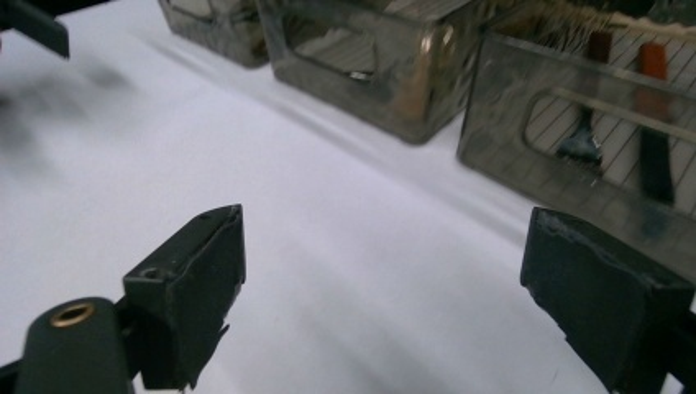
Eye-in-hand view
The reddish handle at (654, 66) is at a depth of 255 millimetres.
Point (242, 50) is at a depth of 297 millimetres.
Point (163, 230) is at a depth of 192 millimetres.
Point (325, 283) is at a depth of 163 millimetres.
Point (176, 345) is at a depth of 63 millimetres.
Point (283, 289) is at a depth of 163 millimetres.
